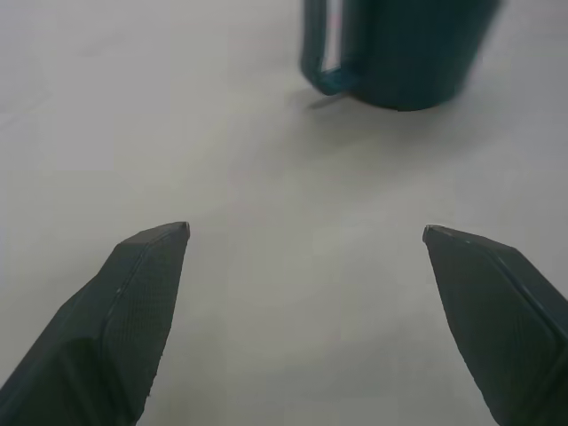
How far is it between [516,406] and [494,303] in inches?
0.73

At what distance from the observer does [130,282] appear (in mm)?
65

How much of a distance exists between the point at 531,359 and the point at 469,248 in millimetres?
26

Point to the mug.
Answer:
(399, 53)

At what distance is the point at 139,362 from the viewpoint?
0.068m

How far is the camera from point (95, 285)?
0.211 feet

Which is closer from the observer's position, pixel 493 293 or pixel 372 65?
pixel 493 293

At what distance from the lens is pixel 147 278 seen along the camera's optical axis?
72 mm

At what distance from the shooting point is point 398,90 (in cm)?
17.5

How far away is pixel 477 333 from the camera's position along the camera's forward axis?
0.246 feet

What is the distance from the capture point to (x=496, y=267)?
0.070 meters

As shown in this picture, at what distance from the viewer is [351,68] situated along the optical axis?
0.178 metres

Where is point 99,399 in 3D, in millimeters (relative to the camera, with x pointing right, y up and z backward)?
(-32, -33, -60)

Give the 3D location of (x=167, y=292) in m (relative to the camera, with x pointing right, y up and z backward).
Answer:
(-0.028, -0.019, -0.083)

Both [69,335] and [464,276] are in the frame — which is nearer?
[69,335]

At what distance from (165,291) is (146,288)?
1.1 cm

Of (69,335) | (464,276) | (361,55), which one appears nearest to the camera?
(69,335)
